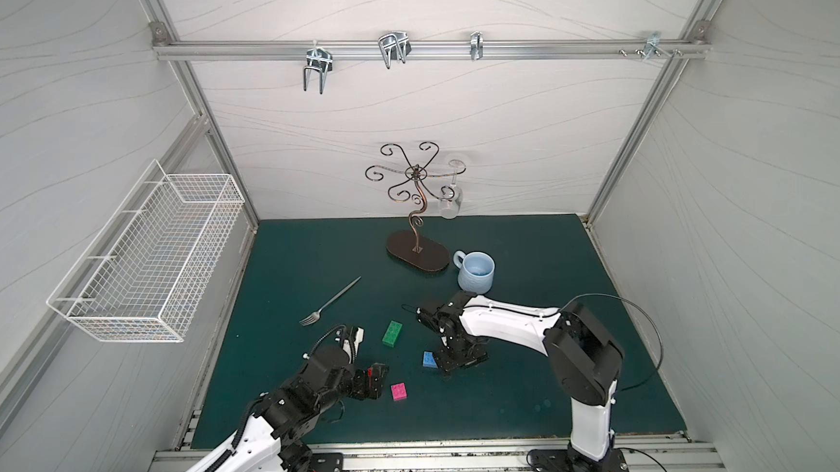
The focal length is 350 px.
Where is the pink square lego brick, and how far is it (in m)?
(398, 390), 0.849 m
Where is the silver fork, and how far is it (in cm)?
(312, 319), 97.5 cm
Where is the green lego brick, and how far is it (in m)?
(391, 337), 0.943 m
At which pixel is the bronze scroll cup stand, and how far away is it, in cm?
(412, 250), 113.1 cm
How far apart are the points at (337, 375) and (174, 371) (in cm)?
48.5
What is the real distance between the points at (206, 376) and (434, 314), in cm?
65.3
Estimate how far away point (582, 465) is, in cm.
65.9
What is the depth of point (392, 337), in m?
0.944
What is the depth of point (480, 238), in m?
1.189
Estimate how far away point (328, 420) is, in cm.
67.6
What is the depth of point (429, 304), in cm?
76.7
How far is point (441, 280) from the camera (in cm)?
108.3
